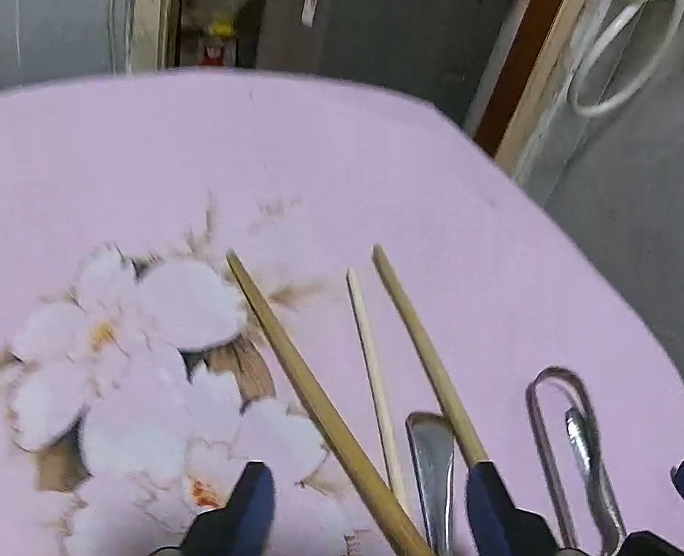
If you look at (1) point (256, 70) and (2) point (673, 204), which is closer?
(2) point (673, 204)

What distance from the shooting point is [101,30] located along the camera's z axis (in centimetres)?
47.4

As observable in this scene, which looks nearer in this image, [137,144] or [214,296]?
[214,296]

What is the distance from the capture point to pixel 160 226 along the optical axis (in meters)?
0.20

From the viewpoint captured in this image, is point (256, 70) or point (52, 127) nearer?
point (52, 127)

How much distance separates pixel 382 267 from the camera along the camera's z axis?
21.1 cm

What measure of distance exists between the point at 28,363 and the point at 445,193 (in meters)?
0.25

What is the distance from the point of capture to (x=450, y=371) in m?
0.17

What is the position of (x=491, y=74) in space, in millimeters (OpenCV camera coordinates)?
(392, -574, 1094)

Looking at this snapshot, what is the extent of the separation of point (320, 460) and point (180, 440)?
0.05 metres

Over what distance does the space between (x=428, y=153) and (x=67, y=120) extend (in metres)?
0.27

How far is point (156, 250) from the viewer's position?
0.19 m

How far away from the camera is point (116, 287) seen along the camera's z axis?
17.1cm

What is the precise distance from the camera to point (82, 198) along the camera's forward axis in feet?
0.69

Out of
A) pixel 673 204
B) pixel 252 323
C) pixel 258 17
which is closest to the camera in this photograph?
pixel 252 323

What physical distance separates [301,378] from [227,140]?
18.0 cm

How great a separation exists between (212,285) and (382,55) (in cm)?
100.5

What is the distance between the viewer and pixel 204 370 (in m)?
0.15

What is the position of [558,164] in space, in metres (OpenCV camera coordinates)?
(0.461, -0.264, 0.880)

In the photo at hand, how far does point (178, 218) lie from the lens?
0.21 metres

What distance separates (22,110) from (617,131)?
0.94 metres

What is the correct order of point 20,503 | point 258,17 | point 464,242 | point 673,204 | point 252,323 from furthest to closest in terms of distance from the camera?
1. point 258,17
2. point 673,204
3. point 464,242
4. point 252,323
5. point 20,503

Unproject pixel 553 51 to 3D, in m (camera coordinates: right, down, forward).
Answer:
(0.390, -0.456, 0.719)
